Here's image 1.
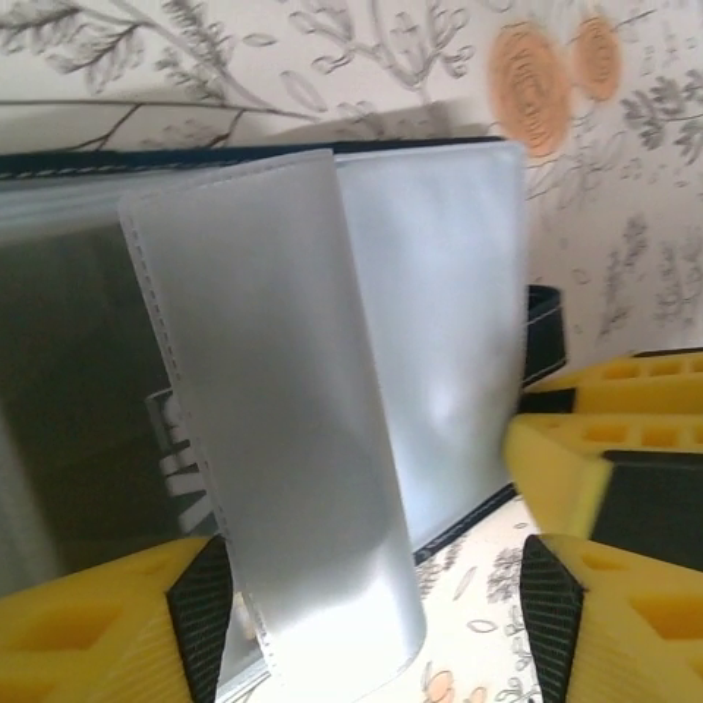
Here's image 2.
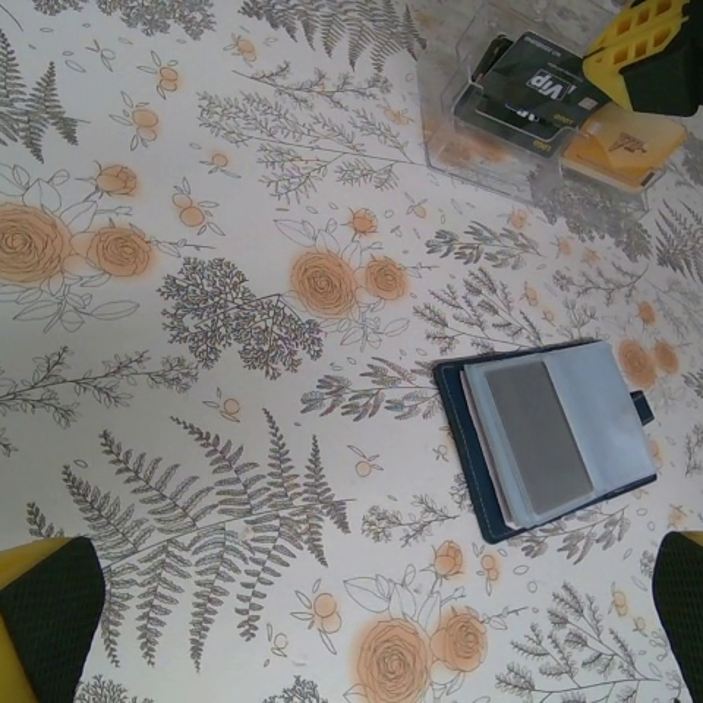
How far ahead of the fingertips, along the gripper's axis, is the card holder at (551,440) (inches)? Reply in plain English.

About 8.5 inches, forward only.

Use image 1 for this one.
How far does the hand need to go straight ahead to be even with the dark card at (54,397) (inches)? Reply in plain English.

Around 0.3 inches forward.

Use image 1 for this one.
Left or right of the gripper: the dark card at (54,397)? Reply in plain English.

Left, no doubt.

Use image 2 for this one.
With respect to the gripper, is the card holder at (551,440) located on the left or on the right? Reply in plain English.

Right, no doubt.

